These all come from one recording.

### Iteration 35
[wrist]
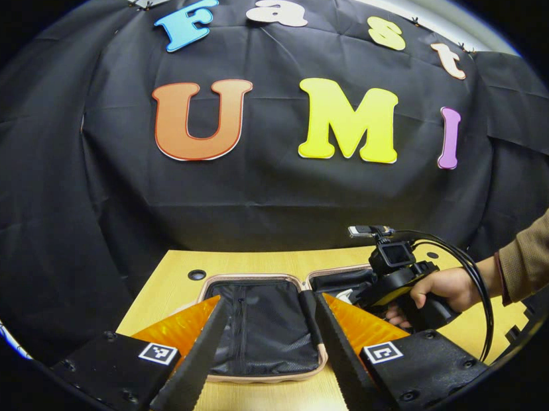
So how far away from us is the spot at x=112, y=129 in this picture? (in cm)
49.7
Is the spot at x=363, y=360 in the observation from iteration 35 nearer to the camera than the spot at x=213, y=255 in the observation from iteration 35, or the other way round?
spot at x=363, y=360 in the observation from iteration 35
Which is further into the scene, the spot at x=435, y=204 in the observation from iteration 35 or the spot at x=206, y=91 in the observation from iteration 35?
spot at x=435, y=204 in the observation from iteration 35

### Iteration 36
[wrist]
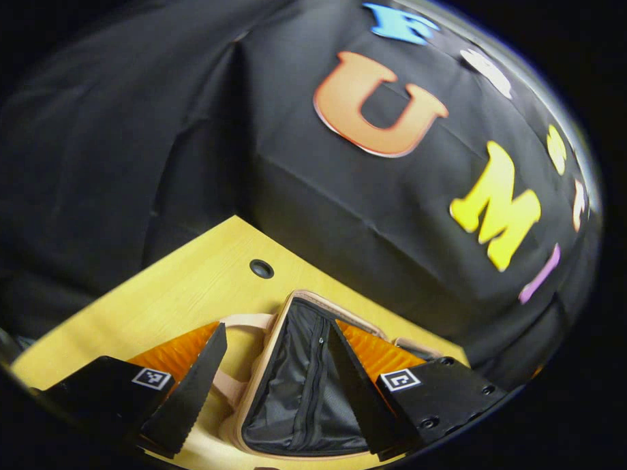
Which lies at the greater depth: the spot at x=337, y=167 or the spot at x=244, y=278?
spot at x=337, y=167
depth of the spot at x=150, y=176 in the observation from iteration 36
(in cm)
44.2
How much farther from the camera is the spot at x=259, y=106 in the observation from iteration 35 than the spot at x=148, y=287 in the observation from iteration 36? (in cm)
34.5
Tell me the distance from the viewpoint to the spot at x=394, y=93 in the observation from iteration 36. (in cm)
40.8
